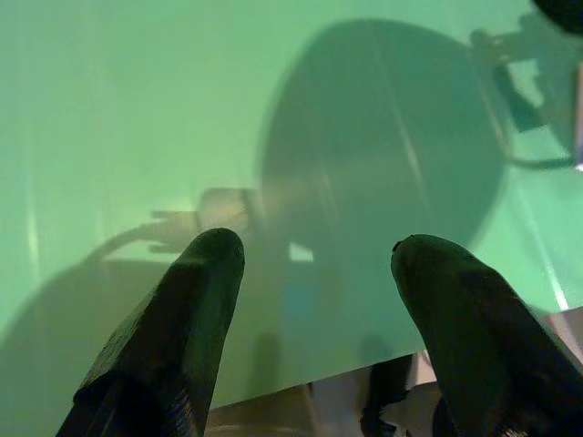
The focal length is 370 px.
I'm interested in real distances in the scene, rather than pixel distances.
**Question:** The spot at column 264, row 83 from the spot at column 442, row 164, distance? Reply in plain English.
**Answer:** ~12.2 cm

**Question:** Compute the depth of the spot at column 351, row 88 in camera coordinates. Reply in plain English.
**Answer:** The spot at column 351, row 88 sits about 23.5 cm away.

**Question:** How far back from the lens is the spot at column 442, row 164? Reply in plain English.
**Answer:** 23.0 cm, roughly.

